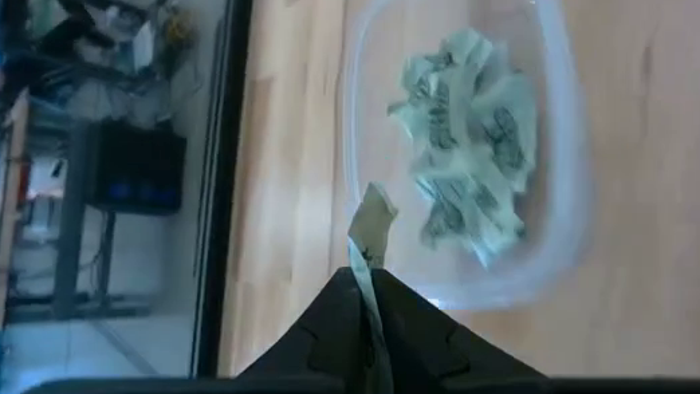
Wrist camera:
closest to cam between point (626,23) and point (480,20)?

Point (626,23)

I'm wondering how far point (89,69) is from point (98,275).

~5 feet

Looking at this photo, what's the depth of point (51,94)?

~9 feet

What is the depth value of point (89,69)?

~10 feet

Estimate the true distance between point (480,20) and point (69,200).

~10 feet

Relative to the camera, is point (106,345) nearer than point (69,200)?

No

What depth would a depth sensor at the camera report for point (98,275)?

~9 feet

